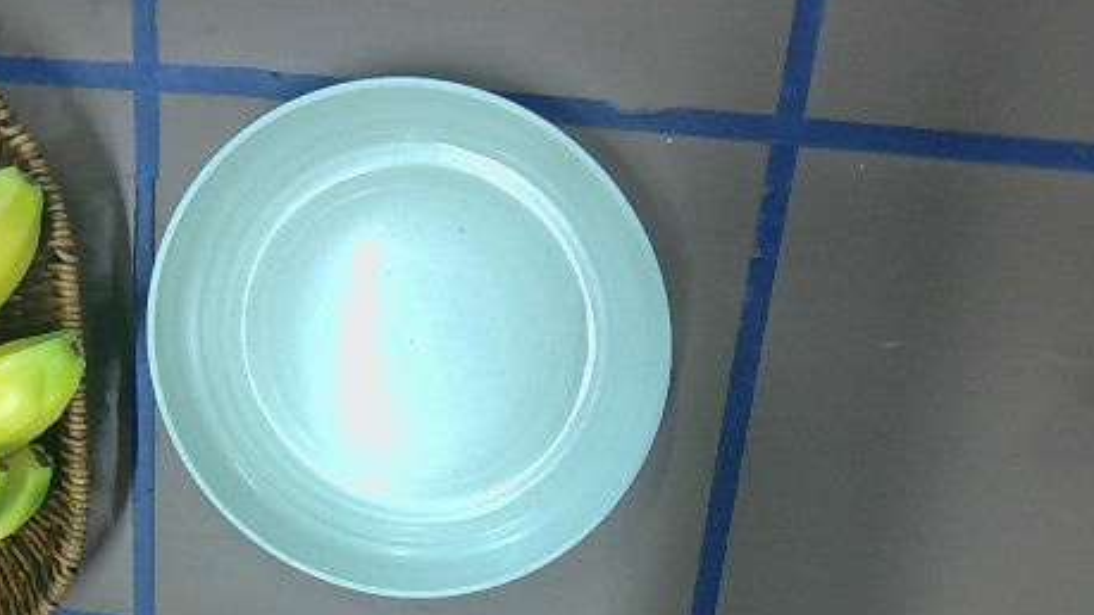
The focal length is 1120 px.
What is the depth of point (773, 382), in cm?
42.5
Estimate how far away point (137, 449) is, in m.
0.467
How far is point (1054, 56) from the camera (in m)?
0.380
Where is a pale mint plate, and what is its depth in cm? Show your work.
Location: (411, 337)
Opposite edges: (148, 338), (668, 338)
Size in pixels = 668 - 148 = 520 px
Actual size ≈ 19.5 cm
Distance = focal length · actual size / size in pixels = 1120 · 19.5 / 520 = 42.0 cm
